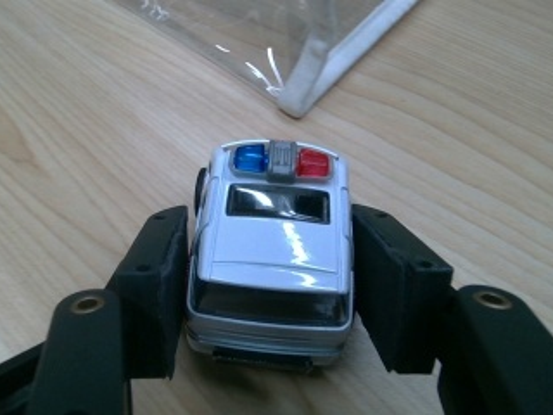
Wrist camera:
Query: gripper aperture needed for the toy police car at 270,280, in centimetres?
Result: 3
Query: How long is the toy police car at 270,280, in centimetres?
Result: 5
